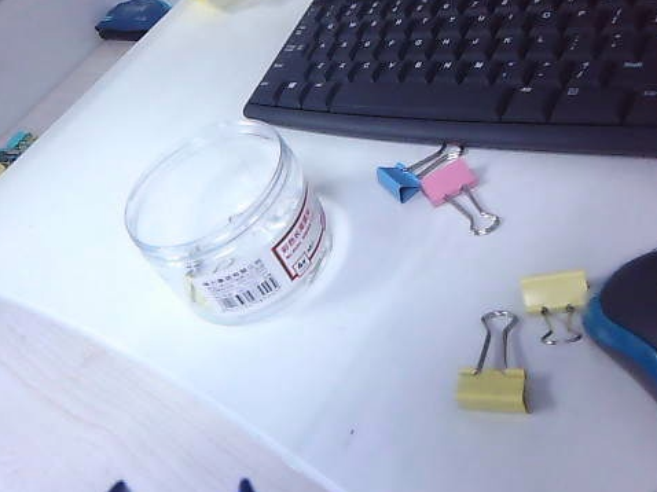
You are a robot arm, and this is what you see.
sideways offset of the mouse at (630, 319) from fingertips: right: 14.1 cm
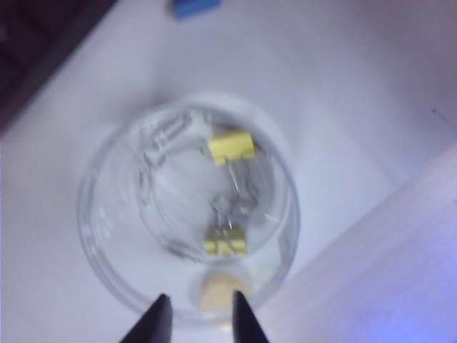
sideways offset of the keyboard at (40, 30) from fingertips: left: 9.6 cm
